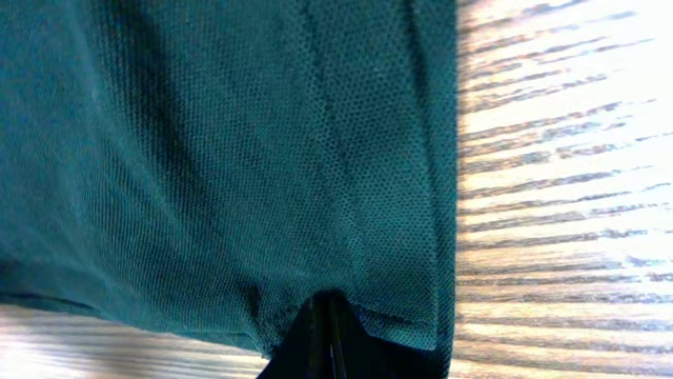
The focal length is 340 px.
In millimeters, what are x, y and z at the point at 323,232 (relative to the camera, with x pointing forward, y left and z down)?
(80, 2, 10)

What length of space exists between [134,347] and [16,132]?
117mm

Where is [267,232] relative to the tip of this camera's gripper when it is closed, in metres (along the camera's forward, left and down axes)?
(-0.008, 0.017, -0.024)

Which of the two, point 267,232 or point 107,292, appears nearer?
point 267,232

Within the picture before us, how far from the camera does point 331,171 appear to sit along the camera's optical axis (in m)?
0.071

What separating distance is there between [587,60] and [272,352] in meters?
0.110

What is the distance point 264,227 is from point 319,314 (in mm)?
25

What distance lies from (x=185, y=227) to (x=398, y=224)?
5.9 cm

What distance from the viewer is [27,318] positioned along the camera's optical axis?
188 millimetres

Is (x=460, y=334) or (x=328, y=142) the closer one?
(x=328, y=142)

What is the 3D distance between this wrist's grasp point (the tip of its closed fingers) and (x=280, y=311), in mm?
17

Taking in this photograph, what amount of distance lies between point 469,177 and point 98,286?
0.135m

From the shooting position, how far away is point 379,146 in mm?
65

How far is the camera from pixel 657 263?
0.204ft

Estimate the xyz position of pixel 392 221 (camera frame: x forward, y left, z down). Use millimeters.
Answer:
(72, -13, 7)

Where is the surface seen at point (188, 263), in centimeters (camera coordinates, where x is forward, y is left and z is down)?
(10.4, 4.4, 2.3)

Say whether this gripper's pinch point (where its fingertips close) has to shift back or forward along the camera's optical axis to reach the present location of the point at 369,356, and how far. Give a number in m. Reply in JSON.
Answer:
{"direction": "back", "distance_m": 0.034}

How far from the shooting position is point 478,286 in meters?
0.078

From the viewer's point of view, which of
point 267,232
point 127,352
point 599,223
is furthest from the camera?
point 127,352

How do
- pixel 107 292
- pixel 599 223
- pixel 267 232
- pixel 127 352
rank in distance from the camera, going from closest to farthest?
1. pixel 599 223
2. pixel 267 232
3. pixel 107 292
4. pixel 127 352

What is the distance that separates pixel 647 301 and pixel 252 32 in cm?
9.3

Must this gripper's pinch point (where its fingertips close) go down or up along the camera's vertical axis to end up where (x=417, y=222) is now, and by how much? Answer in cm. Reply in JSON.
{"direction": "up", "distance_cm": 2.8}

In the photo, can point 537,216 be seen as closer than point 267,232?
Yes

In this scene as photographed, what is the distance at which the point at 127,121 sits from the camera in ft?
0.259

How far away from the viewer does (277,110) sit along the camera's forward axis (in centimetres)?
6.9

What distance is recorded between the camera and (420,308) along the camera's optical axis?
0.274 feet

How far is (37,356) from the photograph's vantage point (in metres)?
0.228
